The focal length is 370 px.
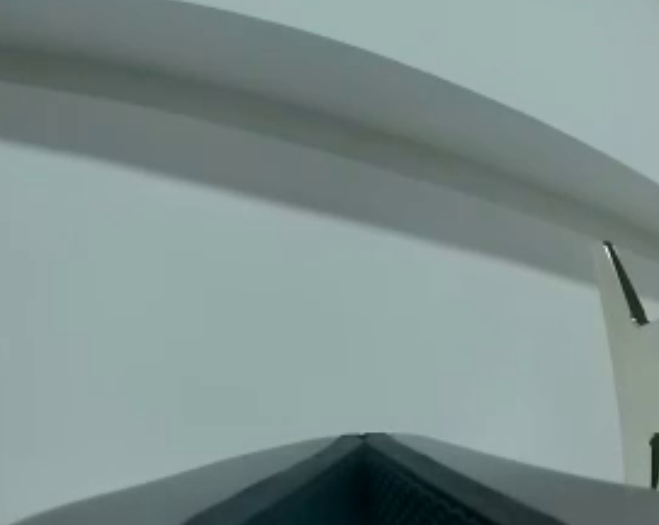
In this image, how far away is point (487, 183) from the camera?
59.4 centimetres

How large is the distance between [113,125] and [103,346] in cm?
31.2

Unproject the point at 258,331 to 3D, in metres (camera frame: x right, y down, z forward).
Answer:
(-0.095, 0.093, 0.486)

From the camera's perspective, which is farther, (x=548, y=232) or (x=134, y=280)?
(x=548, y=232)

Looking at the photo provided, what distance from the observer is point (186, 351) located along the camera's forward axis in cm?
46.4

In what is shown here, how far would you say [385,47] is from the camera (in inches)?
15.67

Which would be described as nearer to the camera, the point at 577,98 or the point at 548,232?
the point at 577,98

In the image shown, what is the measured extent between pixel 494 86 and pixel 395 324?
360 mm

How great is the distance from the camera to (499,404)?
0.541m

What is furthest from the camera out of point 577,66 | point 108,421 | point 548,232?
point 548,232

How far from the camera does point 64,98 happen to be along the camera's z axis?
0.474 m

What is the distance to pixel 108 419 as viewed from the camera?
0.431 metres

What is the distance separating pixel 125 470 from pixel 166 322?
0.690ft

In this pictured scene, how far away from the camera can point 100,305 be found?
450mm

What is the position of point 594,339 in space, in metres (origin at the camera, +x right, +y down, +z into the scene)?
(0.509, 0.152, 0.601)

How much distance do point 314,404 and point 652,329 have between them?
0.420 meters

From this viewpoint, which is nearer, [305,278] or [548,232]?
[305,278]

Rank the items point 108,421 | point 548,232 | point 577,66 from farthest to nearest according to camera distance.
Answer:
point 548,232, point 577,66, point 108,421

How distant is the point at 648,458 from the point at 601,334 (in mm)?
593

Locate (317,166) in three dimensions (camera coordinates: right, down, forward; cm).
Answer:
(-1.9, -14.3, 53.5)

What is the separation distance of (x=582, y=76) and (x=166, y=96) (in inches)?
25.86

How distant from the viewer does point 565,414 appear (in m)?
0.565

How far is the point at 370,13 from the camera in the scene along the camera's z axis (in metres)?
0.403
